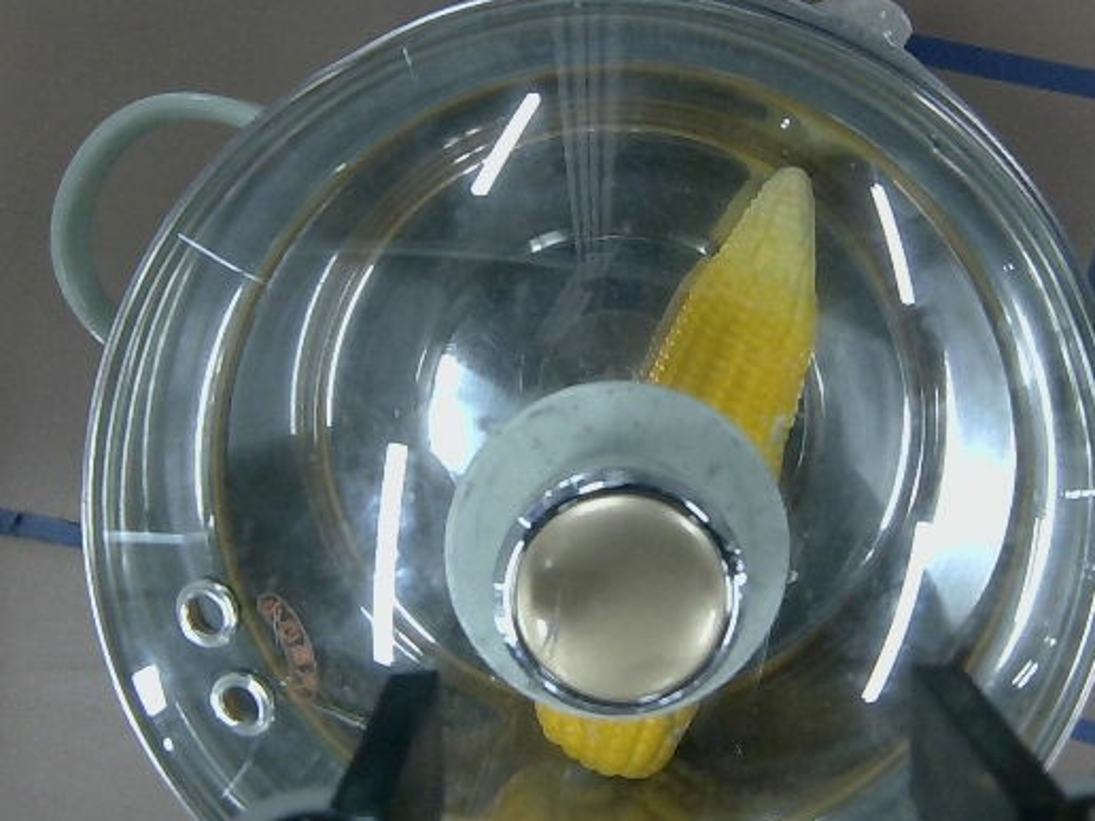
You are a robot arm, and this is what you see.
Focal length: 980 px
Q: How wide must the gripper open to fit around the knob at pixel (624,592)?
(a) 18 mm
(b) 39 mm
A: b
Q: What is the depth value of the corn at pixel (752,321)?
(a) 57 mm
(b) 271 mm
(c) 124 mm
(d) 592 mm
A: b
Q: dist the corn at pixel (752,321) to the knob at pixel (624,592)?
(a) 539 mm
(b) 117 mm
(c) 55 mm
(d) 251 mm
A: b
